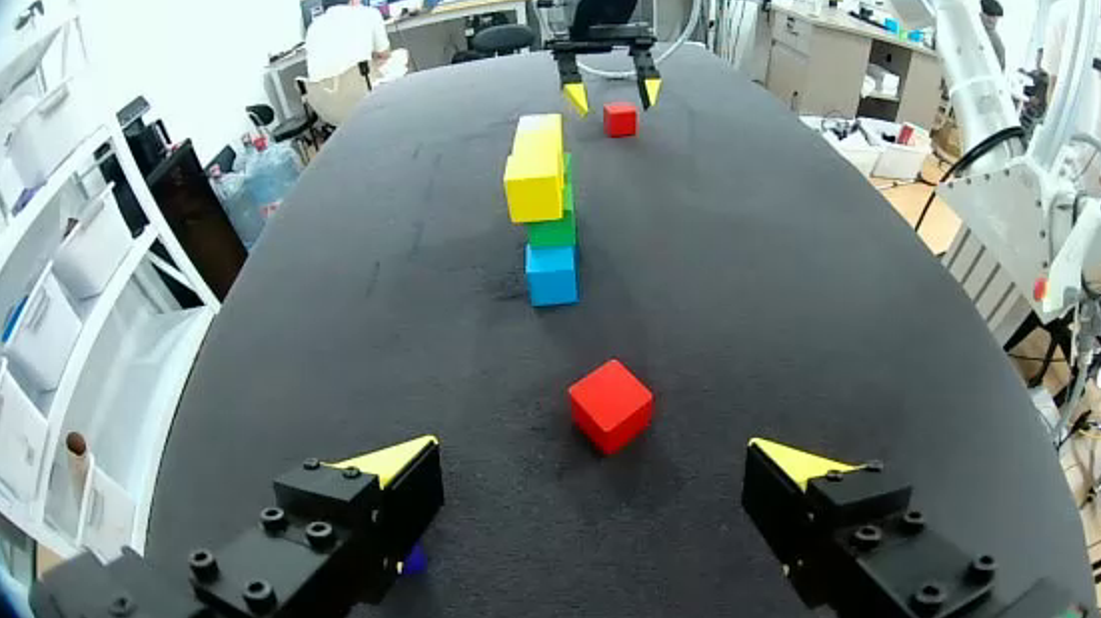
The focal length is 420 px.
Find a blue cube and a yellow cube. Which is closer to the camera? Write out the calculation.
Blue cube: pixel (552, 267), depth ≈ 25.9 cm
Yellow cube: pixel (534, 193), depth ≈ 23.0 cm
Depths: 23.0 < 25.9
Closer to the camera: yellow cube
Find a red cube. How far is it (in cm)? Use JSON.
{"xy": [614, 407], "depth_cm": 19.2}
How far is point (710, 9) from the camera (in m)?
2.264
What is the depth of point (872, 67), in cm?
172.5
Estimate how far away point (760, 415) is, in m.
0.213
